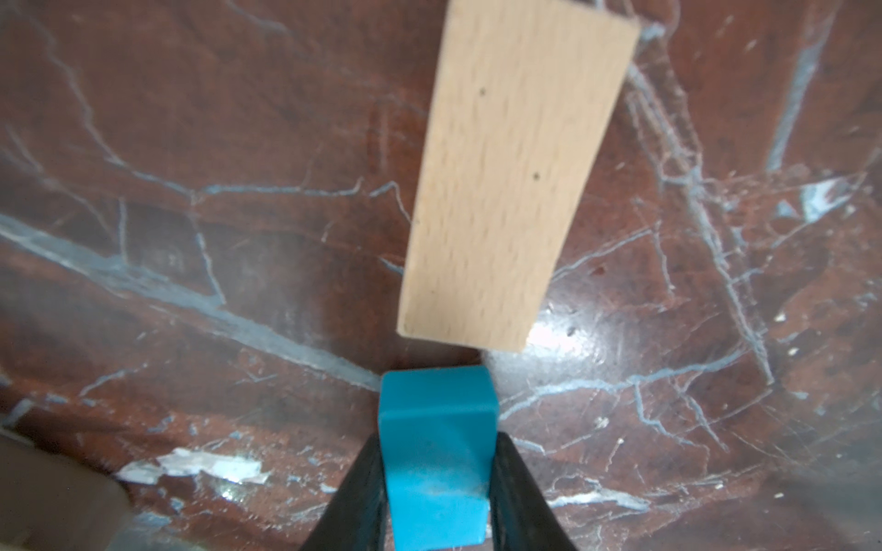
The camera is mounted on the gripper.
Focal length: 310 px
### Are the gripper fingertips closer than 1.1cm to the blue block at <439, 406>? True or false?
false

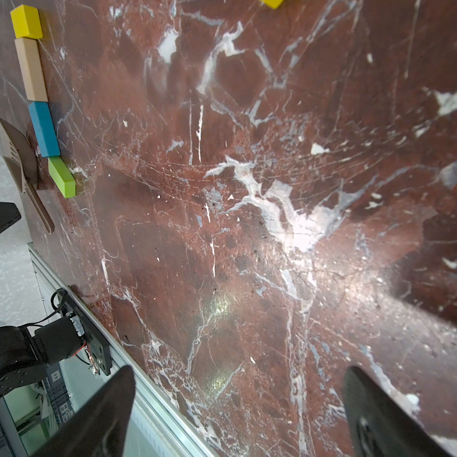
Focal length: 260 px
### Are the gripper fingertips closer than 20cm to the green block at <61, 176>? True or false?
false

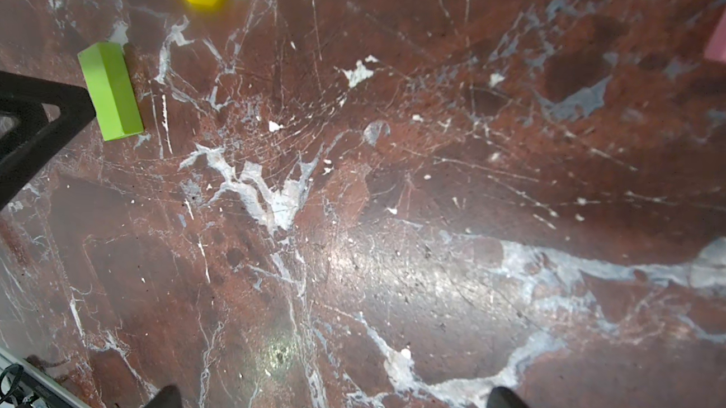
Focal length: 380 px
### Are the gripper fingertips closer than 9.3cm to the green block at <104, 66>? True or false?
false

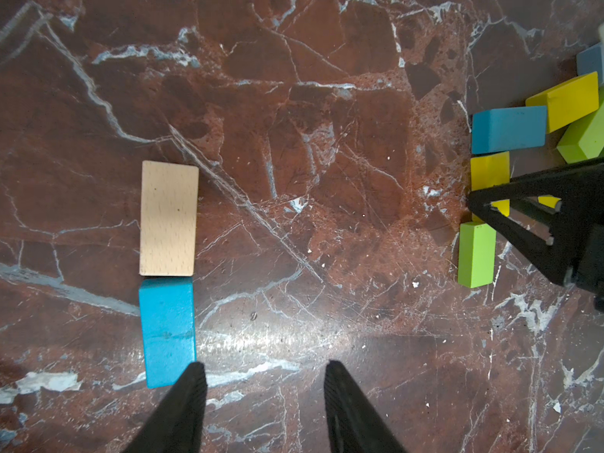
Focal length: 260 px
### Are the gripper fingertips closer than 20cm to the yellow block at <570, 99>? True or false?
false

